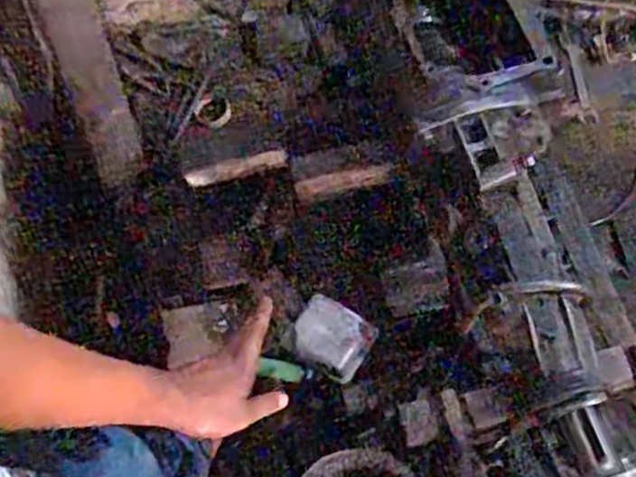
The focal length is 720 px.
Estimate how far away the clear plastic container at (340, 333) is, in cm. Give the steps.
Edge pixels: (296, 319), (365, 360)
Physical span ≈ 8.6 cm
Span in pixels = √((365 − 296)² + (360 − 319)²) = 80 px
Distance = focal length × physical span ÷ span in pixels = 720 × 8.6 ÷ 80 = 77.4 cm
